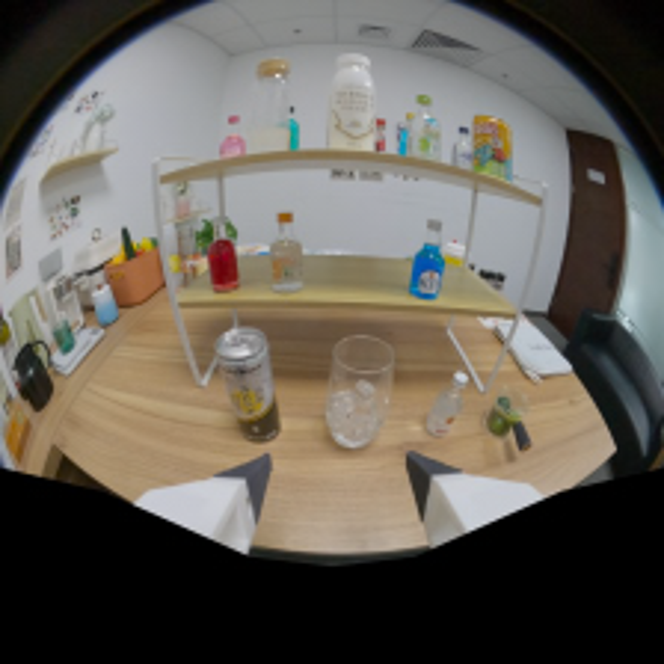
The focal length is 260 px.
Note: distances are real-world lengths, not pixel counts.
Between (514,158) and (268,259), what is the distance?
2.550 meters

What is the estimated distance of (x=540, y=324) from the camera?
2129 millimetres

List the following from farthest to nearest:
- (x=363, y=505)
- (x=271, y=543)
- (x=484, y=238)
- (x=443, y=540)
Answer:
(x=484, y=238), (x=363, y=505), (x=271, y=543), (x=443, y=540)

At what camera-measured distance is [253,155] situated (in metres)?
0.205

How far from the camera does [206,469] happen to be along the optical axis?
10.37 inches

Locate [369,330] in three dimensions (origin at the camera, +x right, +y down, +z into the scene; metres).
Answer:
(0.079, -0.007, 0.549)

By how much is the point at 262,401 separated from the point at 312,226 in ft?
6.407

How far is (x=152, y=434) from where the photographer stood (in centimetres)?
29.1

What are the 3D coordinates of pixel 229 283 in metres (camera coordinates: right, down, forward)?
(-0.132, -0.066, 0.313)

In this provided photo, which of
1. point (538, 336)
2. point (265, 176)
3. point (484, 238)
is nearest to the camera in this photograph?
point (538, 336)

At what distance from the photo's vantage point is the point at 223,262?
29.4 cm

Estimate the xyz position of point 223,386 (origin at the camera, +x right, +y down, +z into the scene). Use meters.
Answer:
(-0.177, 0.087, 0.392)

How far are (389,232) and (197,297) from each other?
196.3cm

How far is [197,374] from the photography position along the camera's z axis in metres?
0.367

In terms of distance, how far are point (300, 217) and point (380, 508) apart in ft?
6.779

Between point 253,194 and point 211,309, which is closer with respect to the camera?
point 211,309

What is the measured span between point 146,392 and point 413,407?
44.6cm

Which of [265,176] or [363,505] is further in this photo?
[265,176]

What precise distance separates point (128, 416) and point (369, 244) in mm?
2046

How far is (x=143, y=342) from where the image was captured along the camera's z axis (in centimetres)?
48.1

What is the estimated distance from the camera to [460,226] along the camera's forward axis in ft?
6.250

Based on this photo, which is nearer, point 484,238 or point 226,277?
point 226,277

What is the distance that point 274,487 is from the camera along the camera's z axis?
25.6 cm
